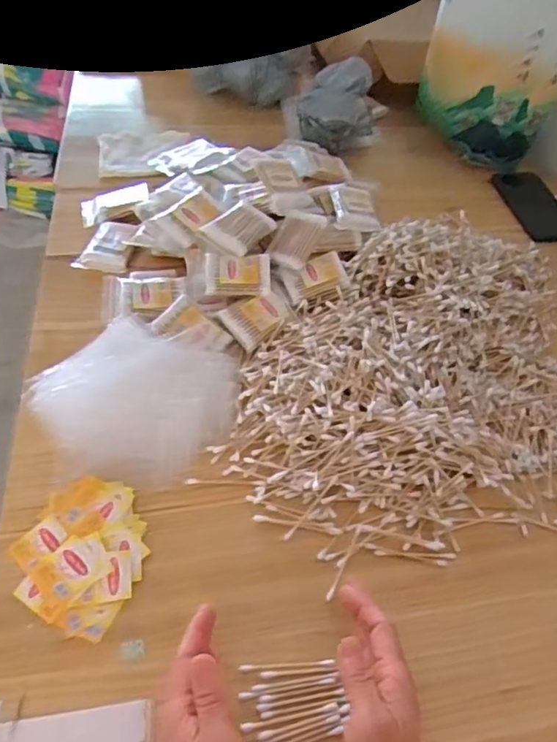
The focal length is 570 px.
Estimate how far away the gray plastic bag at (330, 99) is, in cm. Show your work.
Opposite edges: (335, 62), (335, 153)
True span ≈ 14.1 cm
Span in pixels = 153 - 62 = 91 px
Depth = focal length * true span / span in pixels = 570 * 14.1 / 91 = 88.3 cm
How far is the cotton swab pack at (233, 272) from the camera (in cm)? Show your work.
Opposite edges: (204, 273), (270, 275)
True span ≈ 7.6 cm
Span in pixels = sqrt((270 - 204)^2 + (275 - 273)^2) = 66 px
Depth = focal length * true span / span in pixels = 570 * 7.6 / 66 = 65.6 cm
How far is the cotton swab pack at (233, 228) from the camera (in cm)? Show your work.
Opposite edges: (213, 245), (263, 212)
True span ≈ 7.3 cm
Span in pixels = sqrt((263 - 213)^2 + (245 - 212)^2) = 60 px
Depth = focal length * true span / span in pixels = 570 * 7.3 / 60 = 69.3 cm
